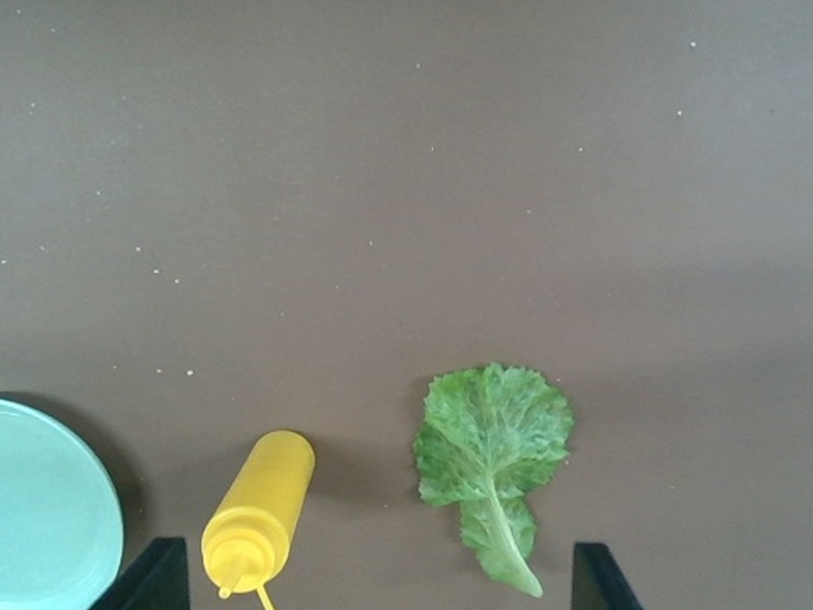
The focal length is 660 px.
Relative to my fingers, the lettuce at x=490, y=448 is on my right.
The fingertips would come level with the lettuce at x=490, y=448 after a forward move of 31 centimetres.
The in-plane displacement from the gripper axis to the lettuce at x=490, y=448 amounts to 6 centimetres right and 7 centimetres down.
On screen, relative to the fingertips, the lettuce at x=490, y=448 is higher.
